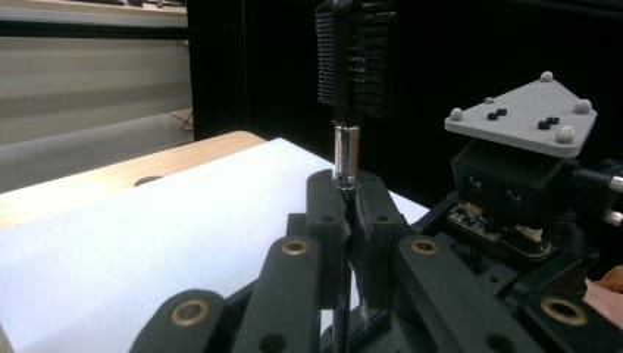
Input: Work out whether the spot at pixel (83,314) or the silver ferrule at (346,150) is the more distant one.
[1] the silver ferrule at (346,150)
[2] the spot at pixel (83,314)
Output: [2]
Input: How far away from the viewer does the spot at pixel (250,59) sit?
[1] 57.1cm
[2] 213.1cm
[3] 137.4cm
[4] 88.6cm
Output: [3]
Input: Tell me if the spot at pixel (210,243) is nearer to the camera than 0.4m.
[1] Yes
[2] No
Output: [1]
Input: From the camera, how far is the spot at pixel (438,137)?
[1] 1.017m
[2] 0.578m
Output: [1]
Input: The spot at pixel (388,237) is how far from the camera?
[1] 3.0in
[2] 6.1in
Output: [1]
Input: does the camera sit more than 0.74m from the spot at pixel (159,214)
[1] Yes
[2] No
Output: [2]
